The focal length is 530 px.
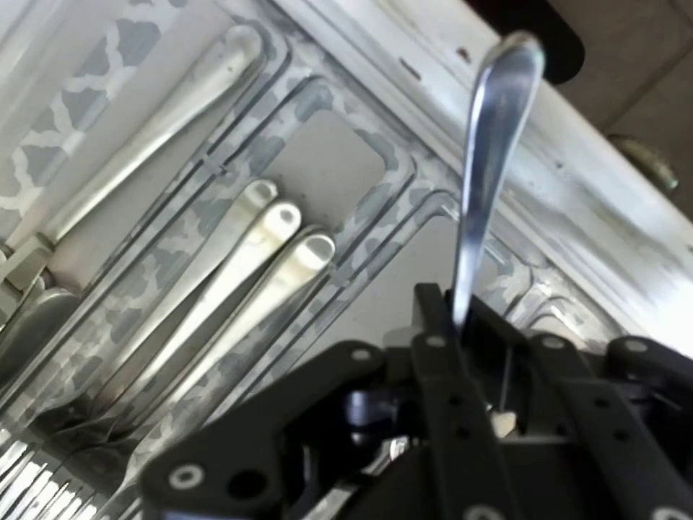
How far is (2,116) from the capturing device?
0.197 meters

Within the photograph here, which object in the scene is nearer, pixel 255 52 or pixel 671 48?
pixel 255 52

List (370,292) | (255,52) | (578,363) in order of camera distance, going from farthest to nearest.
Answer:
(370,292), (255,52), (578,363)

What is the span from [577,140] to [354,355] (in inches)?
2.94

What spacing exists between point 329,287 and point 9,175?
0.459 feet

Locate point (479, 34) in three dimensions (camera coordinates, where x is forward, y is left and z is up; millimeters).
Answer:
(123, -31, 53)

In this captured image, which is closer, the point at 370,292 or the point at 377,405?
the point at 377,405

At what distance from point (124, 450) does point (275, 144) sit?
14.9cm

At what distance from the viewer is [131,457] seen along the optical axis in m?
0.234

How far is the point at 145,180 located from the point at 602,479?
0.641 feet

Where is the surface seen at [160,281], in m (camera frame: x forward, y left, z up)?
(0.226, 0.079, -0.009)

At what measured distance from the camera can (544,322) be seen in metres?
0.222

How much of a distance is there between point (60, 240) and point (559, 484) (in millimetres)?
210

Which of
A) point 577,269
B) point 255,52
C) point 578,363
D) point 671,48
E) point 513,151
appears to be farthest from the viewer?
point 671,48

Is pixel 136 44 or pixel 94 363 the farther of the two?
pixel 94 363

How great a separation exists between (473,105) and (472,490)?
0.083 m

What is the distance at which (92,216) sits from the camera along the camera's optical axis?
0.221m

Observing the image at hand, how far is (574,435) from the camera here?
0.294 feet

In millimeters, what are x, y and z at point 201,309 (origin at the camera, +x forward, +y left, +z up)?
(222, 60, -21)

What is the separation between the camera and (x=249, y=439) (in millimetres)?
92

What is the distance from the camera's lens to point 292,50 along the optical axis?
20.1 centimetres

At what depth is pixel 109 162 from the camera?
21.5 cm

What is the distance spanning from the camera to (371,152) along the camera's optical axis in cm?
21.4
